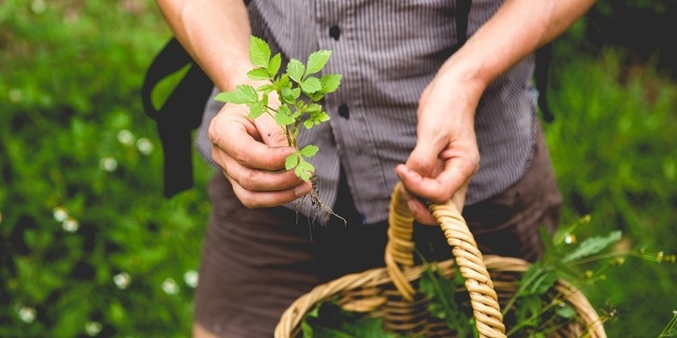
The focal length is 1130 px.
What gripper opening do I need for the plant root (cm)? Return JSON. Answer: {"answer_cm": 2.9}
